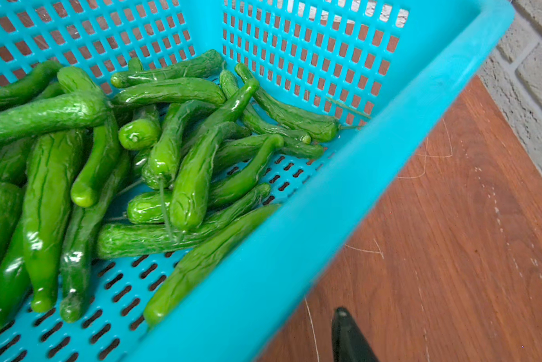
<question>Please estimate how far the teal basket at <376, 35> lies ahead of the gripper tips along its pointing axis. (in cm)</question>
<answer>Looks like 13.8 cm.</answer>
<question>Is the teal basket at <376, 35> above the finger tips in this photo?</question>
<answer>Yes.</answer>
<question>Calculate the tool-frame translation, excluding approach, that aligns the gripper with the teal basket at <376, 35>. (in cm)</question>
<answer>You'd move 5.3 cm to the right and 8.8 cm up.</answer>
